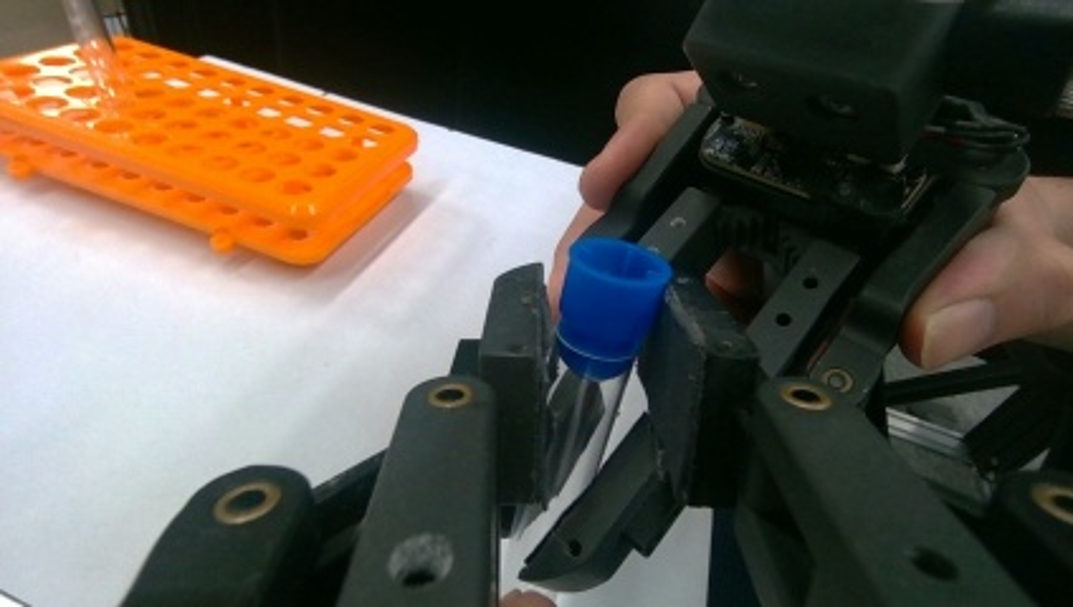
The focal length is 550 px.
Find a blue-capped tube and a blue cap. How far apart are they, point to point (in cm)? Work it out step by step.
Blue-capped tube: pixel (616, 299), depth: about 8.5 cm
Blue cap: pixel (598, 335), depth: about 8.8 cm
Gap across the image: about 0.6 cm
Depth gap = 8.8 - 8.5 = 0.3 cm
Total distance = sqrt(gap across the image^2 + depth gap^2) = sqrt(0.6^2 + 0.3^2) = 0.7 cm
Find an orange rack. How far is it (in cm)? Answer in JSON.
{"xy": [236, 155], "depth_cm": 29.9}
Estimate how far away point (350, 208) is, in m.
0.322
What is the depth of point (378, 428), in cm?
24.2
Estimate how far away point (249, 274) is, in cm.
30.0
